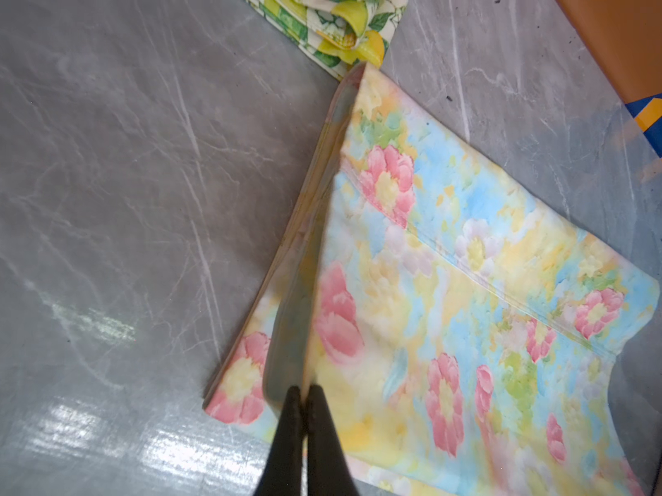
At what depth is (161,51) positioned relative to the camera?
0.425ft

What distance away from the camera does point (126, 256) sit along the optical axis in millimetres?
127

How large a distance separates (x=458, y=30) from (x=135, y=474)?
13.22 inches

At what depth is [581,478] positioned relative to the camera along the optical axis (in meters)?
0.265

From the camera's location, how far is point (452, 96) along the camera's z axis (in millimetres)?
217

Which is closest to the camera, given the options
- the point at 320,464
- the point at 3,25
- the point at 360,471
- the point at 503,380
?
the point at 320,464

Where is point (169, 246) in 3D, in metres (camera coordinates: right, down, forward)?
(-0.083, -0.001, 0.135)

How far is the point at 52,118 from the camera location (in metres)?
0.112

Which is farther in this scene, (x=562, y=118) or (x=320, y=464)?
(x=562, y=118)

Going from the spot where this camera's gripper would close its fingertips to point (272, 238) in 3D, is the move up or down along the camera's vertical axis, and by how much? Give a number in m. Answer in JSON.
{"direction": "up", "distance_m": 0.054}

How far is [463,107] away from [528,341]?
18.9 centimetres

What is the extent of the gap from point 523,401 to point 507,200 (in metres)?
0.154

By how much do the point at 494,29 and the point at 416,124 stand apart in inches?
5.31

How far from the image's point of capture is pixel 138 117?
0.416 feet

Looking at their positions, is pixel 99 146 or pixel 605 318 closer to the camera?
pixel 99 146

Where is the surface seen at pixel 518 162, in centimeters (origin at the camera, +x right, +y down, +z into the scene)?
(15.8, -6.9, 25.3)

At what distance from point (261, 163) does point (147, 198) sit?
61mm

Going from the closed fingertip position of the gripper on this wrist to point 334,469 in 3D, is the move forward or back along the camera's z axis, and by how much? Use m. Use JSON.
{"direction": "back", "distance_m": 0.033}

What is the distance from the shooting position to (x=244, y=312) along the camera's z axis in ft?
0.504

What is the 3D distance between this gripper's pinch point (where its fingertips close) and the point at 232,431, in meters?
0.088

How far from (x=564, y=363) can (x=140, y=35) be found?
39.5cm

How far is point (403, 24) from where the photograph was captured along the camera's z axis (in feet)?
0.638

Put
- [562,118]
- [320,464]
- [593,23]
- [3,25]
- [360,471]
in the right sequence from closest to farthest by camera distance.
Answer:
[320,464] → [3,25] → [360,471] → [562,118] → [593,23]

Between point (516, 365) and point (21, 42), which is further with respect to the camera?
point (516, 365)

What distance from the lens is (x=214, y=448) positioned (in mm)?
149

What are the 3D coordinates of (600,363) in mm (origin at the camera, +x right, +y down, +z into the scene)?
(268, 109, 309)

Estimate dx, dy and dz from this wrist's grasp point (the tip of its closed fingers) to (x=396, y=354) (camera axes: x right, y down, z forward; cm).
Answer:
(4.6, 0.8, 7.1)
